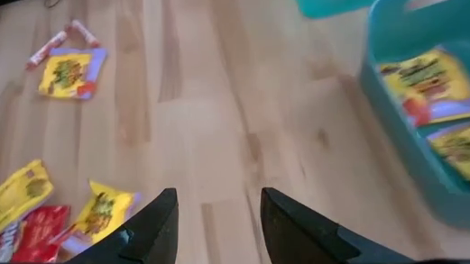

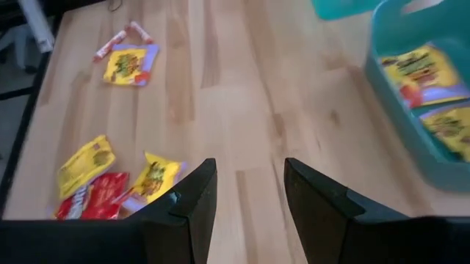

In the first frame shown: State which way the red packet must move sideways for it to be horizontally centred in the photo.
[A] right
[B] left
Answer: A
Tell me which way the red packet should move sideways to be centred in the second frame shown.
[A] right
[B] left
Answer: A
